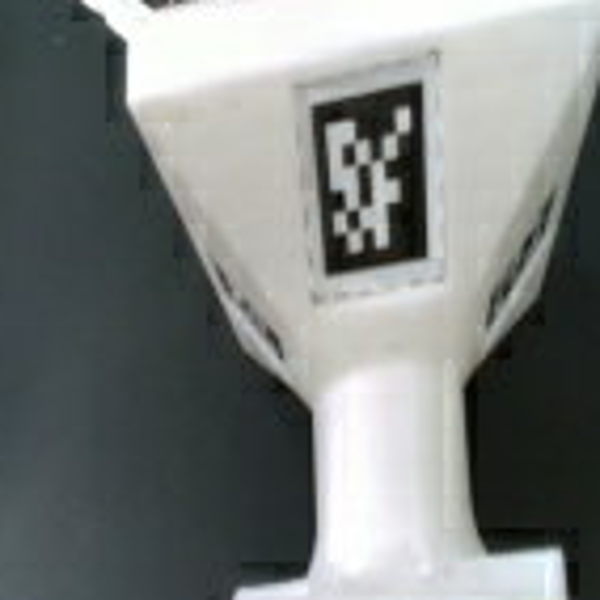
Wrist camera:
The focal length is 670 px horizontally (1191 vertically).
From the camera's point of view, is pixel 500,175 more than 8 cm away?
yes
please estimate depth for pixel 424,242
(Unit: cm) Round it.
13 cm
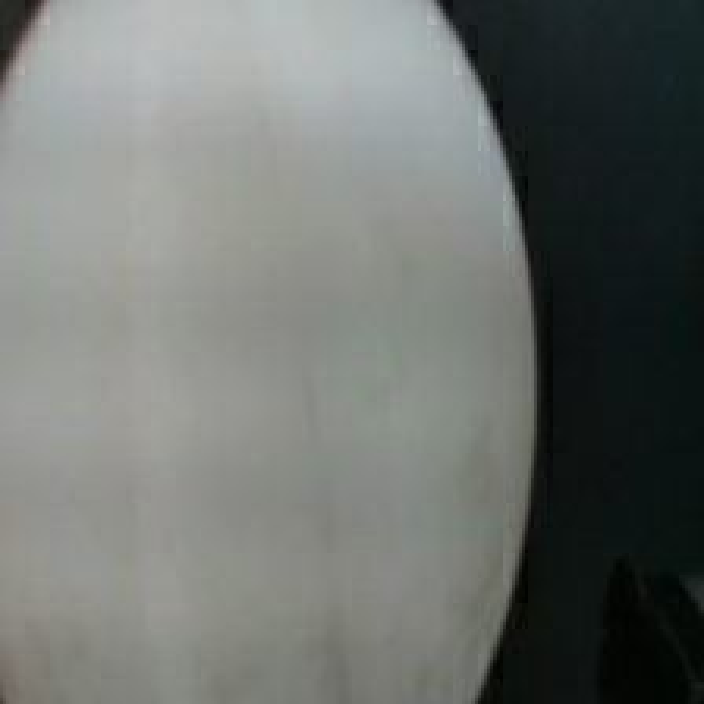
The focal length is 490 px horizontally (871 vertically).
From the camera's point of view, is pixel 529,180 more than 7 cm away?
yes
please estimate depth for pixel 573,190
(Unit: cm) Round it.
9 cm
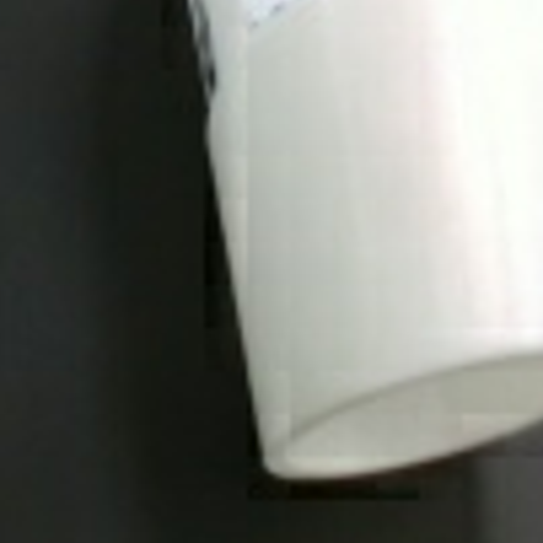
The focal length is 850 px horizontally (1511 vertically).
From the camera's point of view, is pixel 314,298 more than 20 cm away?
no
please estimate depth for pixel 77,336
(Unit: cm) Round it.
19 cm
